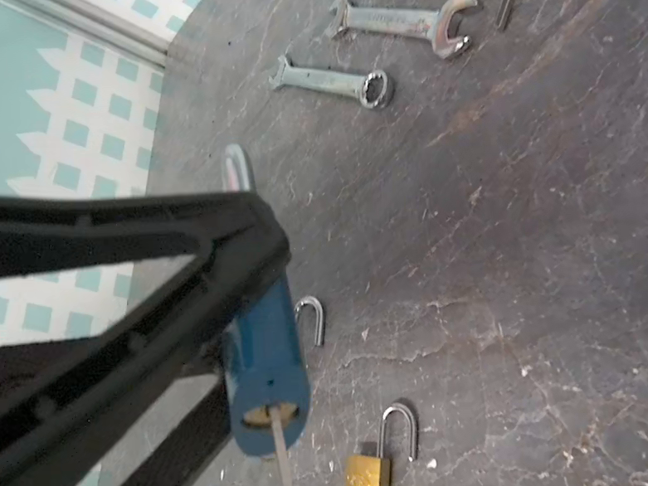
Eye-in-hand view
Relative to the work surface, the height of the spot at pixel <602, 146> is 0 mm.
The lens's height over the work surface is 188 mm.
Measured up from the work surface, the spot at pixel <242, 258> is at 147 mm.
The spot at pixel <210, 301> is 152 mm above the work surface.
